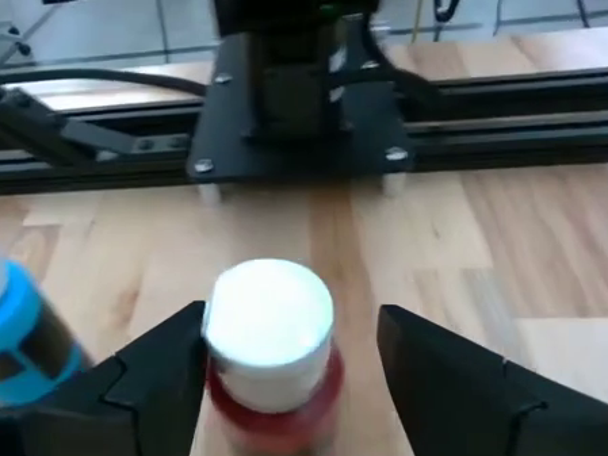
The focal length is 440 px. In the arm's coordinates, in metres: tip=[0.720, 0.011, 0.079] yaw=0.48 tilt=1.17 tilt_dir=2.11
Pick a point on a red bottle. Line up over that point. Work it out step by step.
Red bottle: pixel (271, 355)
Spot straight below the gripper: (299, 320)
Error right in the picture ≈ -0.005 m
Error up in the picture ≈ -0.021 m
Picture right, in the arm's axes = (cos(yaw), sin(yaw)) = (cos(0.48), sin(0.48)) = (0.887, 0.462)
Picture up, in the arm's axes = (-sin(yaw), cos(yaw)) = (-0.462, 0.887)
Move = error right · picture right + error up · picture up = -0.005 · (0.887, 0.462) + (-0.021) · (-0.462, 0.887) = (0.005, -0.021) m
New position = tip + move = (0.720, 0.011) + (0.005, -0.021) = (0.725, -0.010) m
Length of the move = √(0.005² + (-0.021)²) = 0.022 m
Lined up to begin with (within 0.02 m)? 0.022 ≥ 0.02, so no
